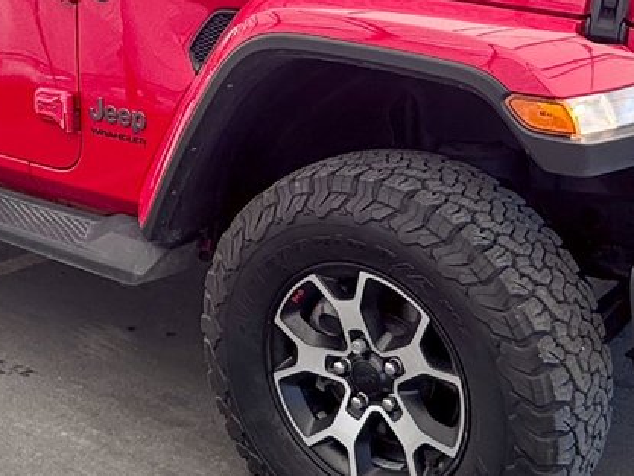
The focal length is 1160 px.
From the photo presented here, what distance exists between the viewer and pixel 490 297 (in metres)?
2.28

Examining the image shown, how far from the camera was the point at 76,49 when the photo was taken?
9.77ft

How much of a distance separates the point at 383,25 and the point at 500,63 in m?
0.27

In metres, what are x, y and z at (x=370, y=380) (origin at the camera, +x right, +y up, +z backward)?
(0.11, -0.31, -2.57)

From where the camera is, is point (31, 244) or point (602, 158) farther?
point (31, 244)

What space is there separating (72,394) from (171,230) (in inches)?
32.0

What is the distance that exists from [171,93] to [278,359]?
70 cm

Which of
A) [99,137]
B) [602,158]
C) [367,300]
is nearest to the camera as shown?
[602,158]

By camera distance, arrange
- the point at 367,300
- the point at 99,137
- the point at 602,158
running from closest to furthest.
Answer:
the point at 602,158, the point at 367,300, the point at 99,137

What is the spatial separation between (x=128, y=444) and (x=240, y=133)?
95 centimetres

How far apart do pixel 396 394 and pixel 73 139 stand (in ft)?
3.79

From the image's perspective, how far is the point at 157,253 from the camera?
9.48 feet

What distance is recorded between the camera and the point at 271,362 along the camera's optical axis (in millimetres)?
2686

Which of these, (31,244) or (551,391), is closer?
(551,391)

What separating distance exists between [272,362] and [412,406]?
1.12 feet

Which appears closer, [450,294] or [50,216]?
[450,294]

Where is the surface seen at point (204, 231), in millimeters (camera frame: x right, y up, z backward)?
(-289, 17, -2977)

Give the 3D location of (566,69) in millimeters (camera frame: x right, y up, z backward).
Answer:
(460, 312, -2143)

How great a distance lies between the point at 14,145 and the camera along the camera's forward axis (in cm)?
326

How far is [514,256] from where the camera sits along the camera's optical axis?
2307mm

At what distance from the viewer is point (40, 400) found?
335cm

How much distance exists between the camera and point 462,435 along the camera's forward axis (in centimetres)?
244

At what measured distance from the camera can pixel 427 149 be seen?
2.87 meters
